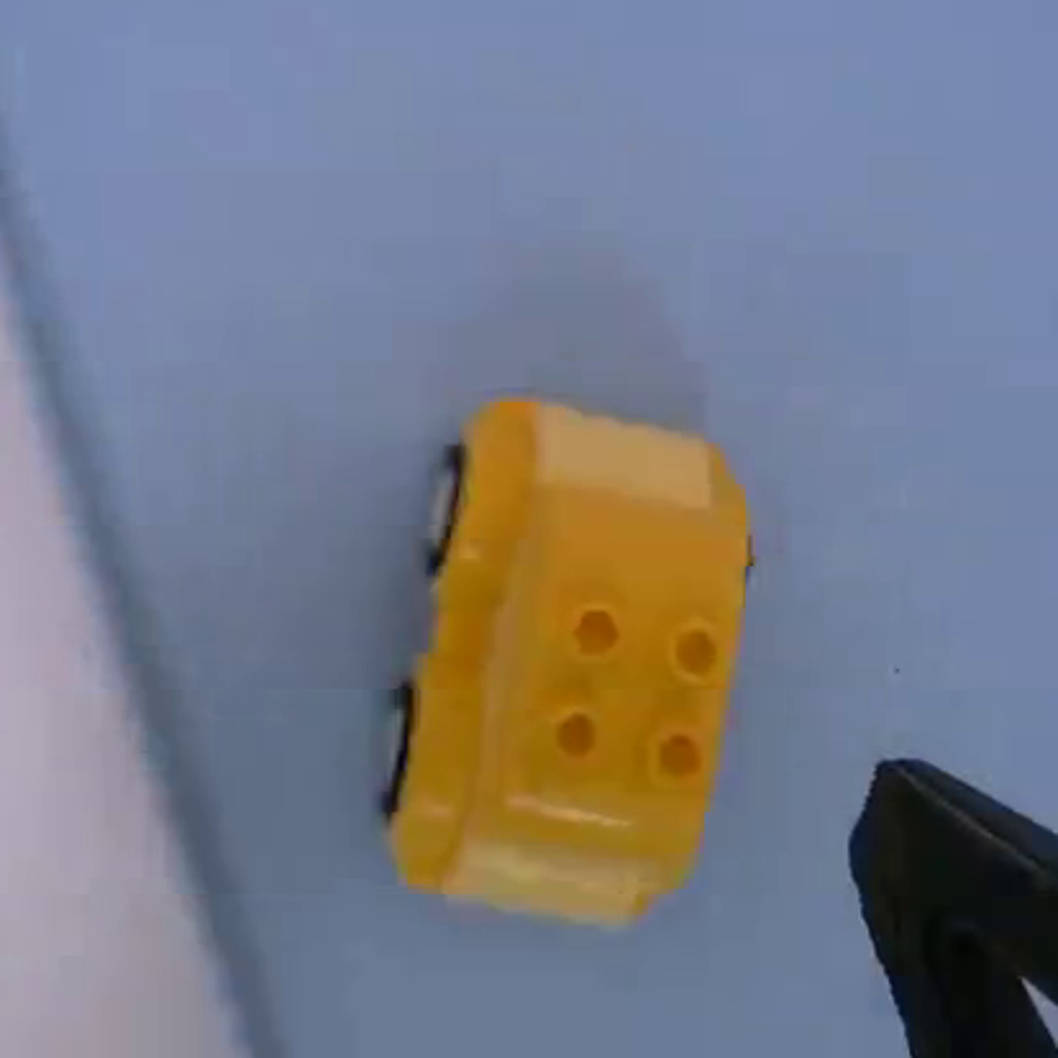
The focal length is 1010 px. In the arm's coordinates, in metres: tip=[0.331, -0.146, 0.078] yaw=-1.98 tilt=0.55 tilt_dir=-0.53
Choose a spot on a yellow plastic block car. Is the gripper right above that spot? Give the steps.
Yellow plastic block car: at (590, 546)
Going straight down, the gripper lands at: (347, 671)
Offset right in the picture ≈ 0.040 m
Offset up in the picture ≈ 0.026 m
Picture right, in the arm's axes = (cos(yaw), sin(yaw)) = (cos(-1.98), sin(-1.98)) = (-0.398, -0.917)
Picture up, in the arm's axes = (-sin(yaw), cos(yaw)) = (0.917, -0.398)
Move = offset right * picture right + offset up * picture up = 0.040 * (-0.398, -0.917) + 0.026 * (0.917, -0.398) = (0.008, -0.047) m
New position = tip + move = (0.331, -0.146) + (0.008, -0.047) = (0.339, -0.193) m
Length of the move = sqrt(0.008^2 + (-0.047)^2) = 0.048 m
Lined up (within 0.02 m)? 0.048 >= 0.02, so no
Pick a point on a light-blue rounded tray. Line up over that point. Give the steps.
Light-blue rounded tray: at (767, 137)
Going straight down, the gripper lands at: (347, 671)
Offset right in the picture ≈ 0.097 m
Offset up in the picture ≈ 0.119 m
Picture right, in the arm's axes = (cos(yaw), sin(yaw)) = (cos(-1.98), sin(-1.98)) = (-0.398, -0.917)
Picture up, in the arm's axes = (-sin(yaw), cos(yaw)) = (0.917, -0.398)
Move = offset right * picture right + offset up * picture up = 0.097 * (-0.398, -0.917) + 0.119 * (0.917, -0.398) = (0.071, -0.136) m
New position = tip + move = (0.331, -0.146) + (0.071, -0.136) = (0.402, -0.282) m
Length of the move = sqrt(0.071^2 + (-0.136)^2) = 0.153 m
Lined up before moving (within 0.02 m)? 0.153 >= 0.02, so no
